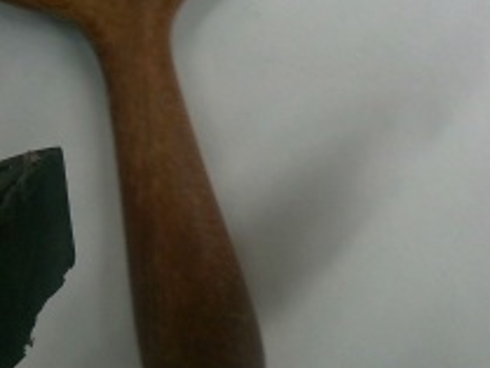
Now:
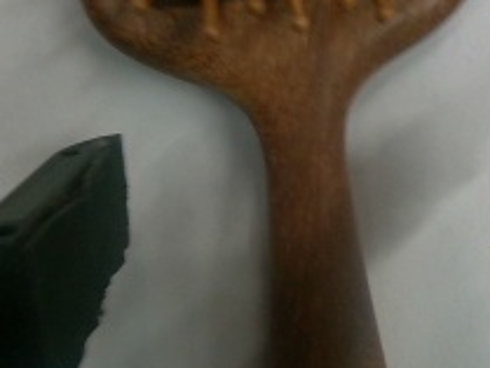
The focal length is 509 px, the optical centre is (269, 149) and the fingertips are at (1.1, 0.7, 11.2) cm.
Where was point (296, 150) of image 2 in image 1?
[123, 54]
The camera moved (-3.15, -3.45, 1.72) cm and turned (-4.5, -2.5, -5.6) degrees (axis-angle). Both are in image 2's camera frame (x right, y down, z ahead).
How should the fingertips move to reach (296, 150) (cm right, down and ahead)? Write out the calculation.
Match in image 1: (123, 54)
Lens distortion: small
With the camera's turn undone = (123, 54) rotated by (4.5, 2.5, 5.6) degrees = (156, 0)
Shift in y = 0 − 150 = -150 px
Pixels from centre = 0 − 149 = -149 px
Depth = (focal length × move down − pixels from centre × move ahead) / shift = (509 × (-3.45) − (-149) × 1.72) / (-150) = (-1756.05 − (-256.28)) / (-150) = -1499.77 / (-150) = 10.0 cm
Right of the camera = (x − centre x) × depth / focal length = (296 − 269) × 10.0 / 509 = 0.5 cm
Down from the camera = (y − centre y) × depth / focal length = (150 − 149) × 10.0 / 509 = 0.0 cm
Offset = (right, down, depth) − fingertips = (0.5, 0.0, 10.0) − (1.1, 0.7, 11.2) = (-0.6, -0.7, -1.2) cm
Between the fingers? maybe
